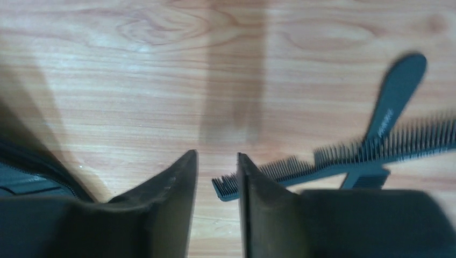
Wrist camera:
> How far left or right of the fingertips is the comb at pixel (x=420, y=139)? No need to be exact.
Estimate: 14 cm right.
